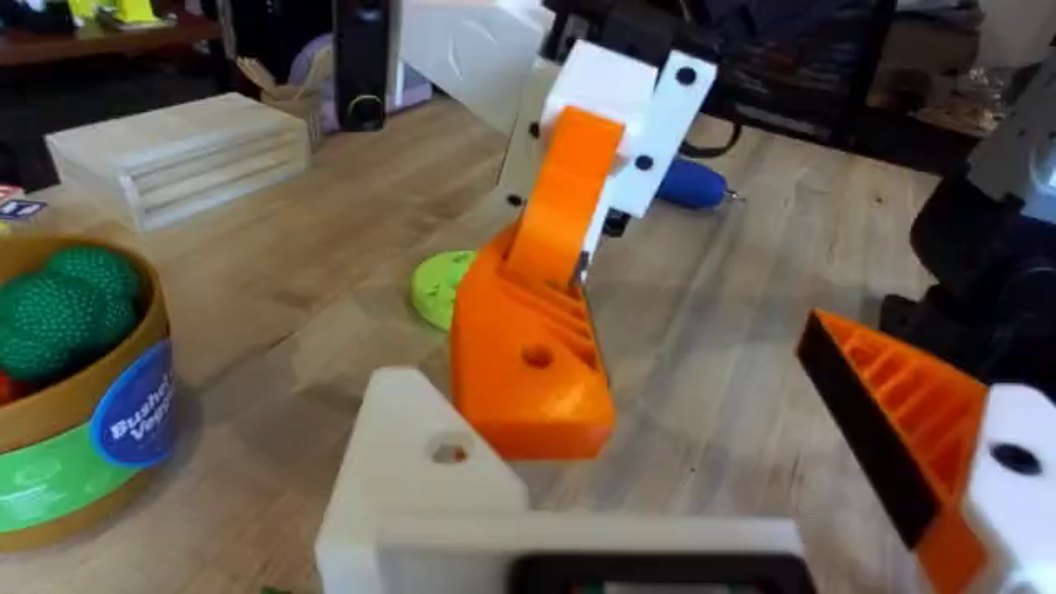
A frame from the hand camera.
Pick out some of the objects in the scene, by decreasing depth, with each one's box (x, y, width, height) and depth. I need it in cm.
1. blue screwdriver: [657, 158, 85, 52]; 63.0 cm
2. wooden box: [46, 94, 264, 137]; 51.1 cm
3. lime green disc: [411, 251, 64, 79]; 45.6 cm
4. green textured ball: [86, 297, 53, 56]; 29.3 cm
5. green textured ball: [45, 246, 95, 53]; 29.2 cm
6. green textured ball: [0, 272, 104, 79]; 26.7 cm
7. small wooden container: [0, 238, 168, 315]; 24.0 cm

